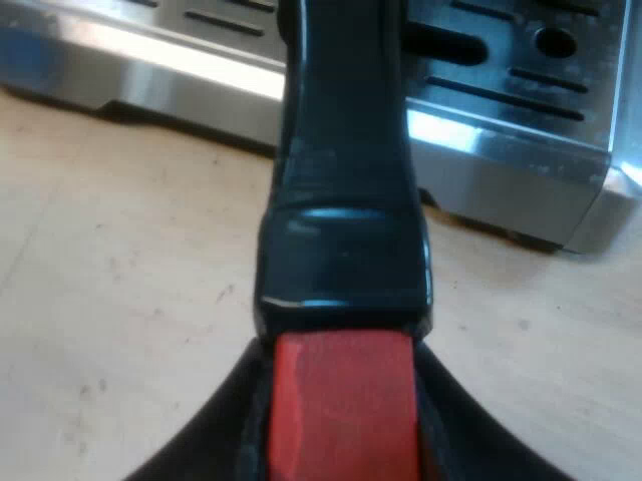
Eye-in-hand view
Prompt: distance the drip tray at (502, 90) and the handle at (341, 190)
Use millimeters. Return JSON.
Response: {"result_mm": 186}

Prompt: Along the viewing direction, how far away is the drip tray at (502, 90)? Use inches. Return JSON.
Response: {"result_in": 10.2}

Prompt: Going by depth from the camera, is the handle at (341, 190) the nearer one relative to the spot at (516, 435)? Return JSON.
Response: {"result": true}

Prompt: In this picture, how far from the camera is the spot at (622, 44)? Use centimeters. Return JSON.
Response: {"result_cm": 27.4}

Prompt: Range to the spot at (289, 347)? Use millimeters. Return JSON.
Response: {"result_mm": 88}

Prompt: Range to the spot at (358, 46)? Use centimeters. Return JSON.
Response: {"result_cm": 11.1}

